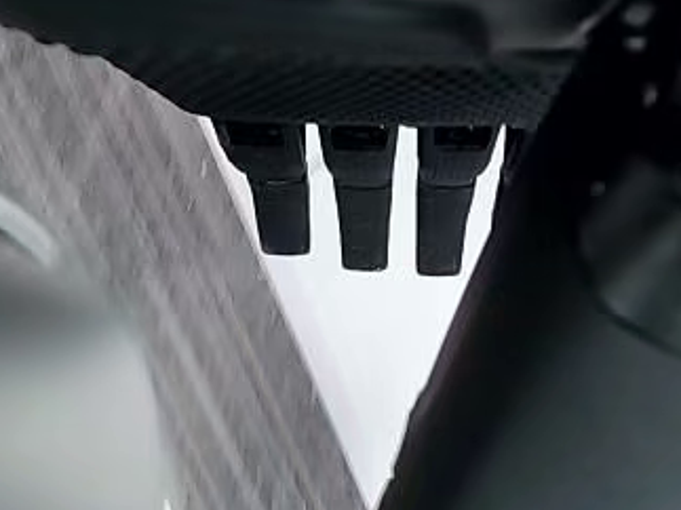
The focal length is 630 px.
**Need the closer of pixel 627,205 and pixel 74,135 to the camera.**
pixel 627,205

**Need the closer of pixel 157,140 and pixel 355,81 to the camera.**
pixel 355,81

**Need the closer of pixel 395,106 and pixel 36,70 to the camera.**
pixel 395,106

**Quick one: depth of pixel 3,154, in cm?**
54.1

